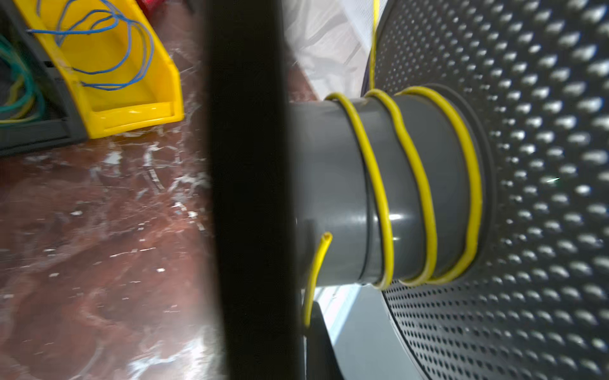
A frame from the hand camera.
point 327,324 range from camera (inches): 17
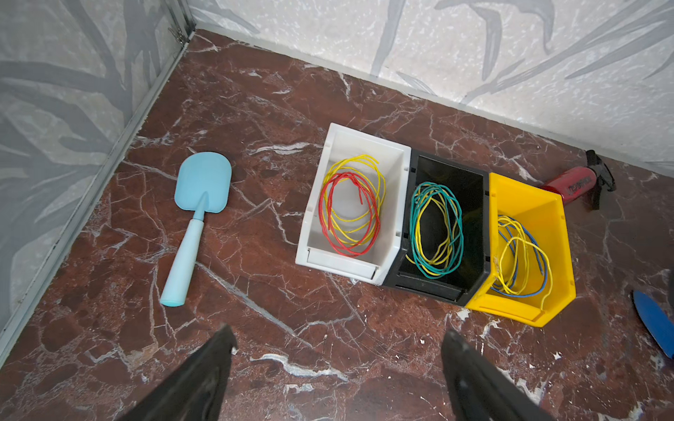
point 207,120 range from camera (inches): 15
